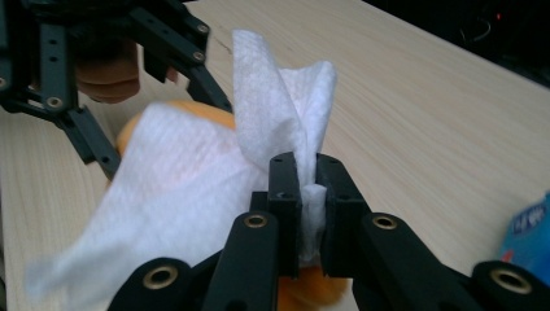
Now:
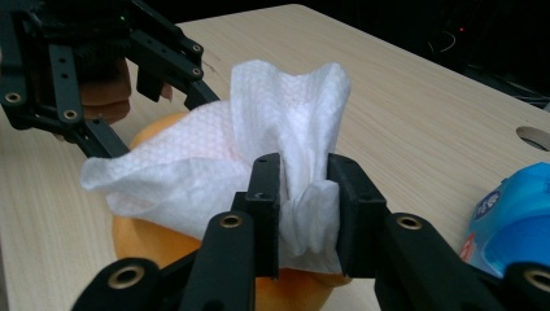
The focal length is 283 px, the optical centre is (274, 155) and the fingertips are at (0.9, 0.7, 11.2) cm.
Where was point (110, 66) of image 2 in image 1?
[117, 43]
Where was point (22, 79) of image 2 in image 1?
[8, 63]
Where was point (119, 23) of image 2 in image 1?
[118, 1]
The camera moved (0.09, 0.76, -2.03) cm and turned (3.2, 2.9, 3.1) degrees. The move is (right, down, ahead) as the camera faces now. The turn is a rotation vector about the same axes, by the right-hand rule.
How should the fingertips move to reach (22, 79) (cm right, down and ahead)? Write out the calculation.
Same point in image 1: (8, 63)
Lens distortion: small
Without the rotation = (8, 63) rotated by (-3.2, -2.9, -3.1) degrees = (-20, 91)
Parallax in x = -20 − 22 = -42 px
Pixels from centre = -20 − 274 = -294 px
Depth = (focal length × move right − pixels from centre × move ahead) / parallax = (283 × 0.09 − (-294) × (-2.03)) / (-42) = (25.47 − 596.82) / (-42) = -571.35 / (-42) = 13.6 cm
Right of the camera = (x − centre x) × depth / focal length = (22 − 274) × 13.6 / 283 = -12.1 cm
Down from the camera = (y − centre y) × depth / focal length = (79 − 155) × 13.6 / 283 = -3.7 cm
Offset = (right, down, depth) − fingertips = (-12.1, -3.7, 13.6) − (0.9, 0.7, 11.2) = (-13.0, -4.4, 2.4) cm
If I closed now, would that point be between the fingertips? no
